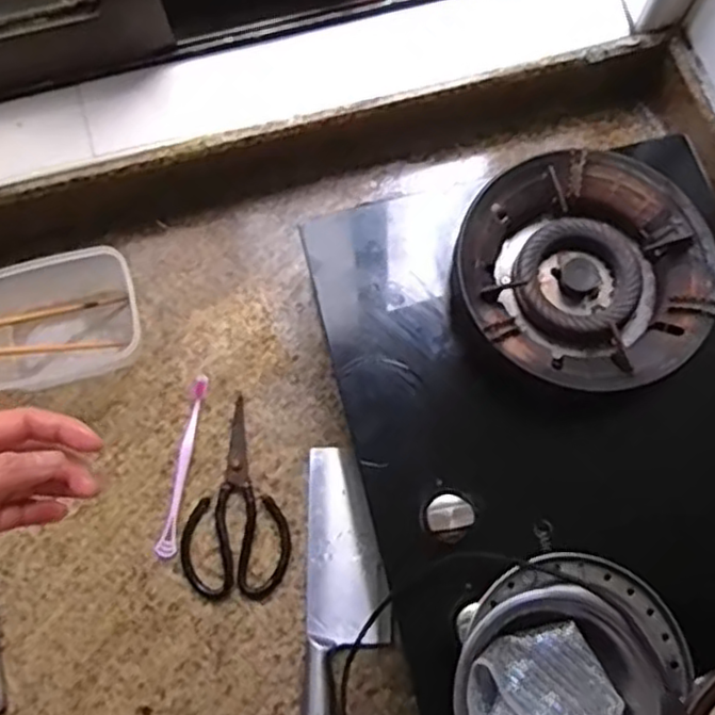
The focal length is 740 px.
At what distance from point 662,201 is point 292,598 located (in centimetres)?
50.0

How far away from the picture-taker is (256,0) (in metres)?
0.774

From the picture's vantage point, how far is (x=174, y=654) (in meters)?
0.690

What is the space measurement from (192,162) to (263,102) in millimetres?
119

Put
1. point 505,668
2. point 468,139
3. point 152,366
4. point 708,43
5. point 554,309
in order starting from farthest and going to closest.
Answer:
point 708,43
point 468,139
point 152,366
point 554,309
point 505,668

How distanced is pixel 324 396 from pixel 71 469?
1.106 ft

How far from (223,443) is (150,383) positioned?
0.327ft

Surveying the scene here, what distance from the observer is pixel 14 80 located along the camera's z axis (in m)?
0.733

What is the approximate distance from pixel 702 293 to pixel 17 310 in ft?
2.146

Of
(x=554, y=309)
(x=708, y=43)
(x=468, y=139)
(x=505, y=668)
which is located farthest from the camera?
(x=708, y=43)

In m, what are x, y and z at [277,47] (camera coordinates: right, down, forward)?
(-0.085, -0.334, 0.776)

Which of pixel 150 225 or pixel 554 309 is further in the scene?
pixel 150 225

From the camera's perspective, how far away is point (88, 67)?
2.442 feet

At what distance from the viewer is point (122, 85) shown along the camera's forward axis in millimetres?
766

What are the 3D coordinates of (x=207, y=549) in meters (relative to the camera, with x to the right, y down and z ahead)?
(-0.140, 0.178, 0.710)

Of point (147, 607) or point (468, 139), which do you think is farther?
point (468, 139)

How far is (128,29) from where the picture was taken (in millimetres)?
718

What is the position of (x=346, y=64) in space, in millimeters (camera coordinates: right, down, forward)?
(-11, -333, 818)

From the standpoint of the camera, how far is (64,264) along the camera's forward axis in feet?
2.480

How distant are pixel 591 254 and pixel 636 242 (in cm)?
5.2

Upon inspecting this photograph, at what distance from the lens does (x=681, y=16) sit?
29.25 inches

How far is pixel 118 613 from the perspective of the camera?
2.296ft
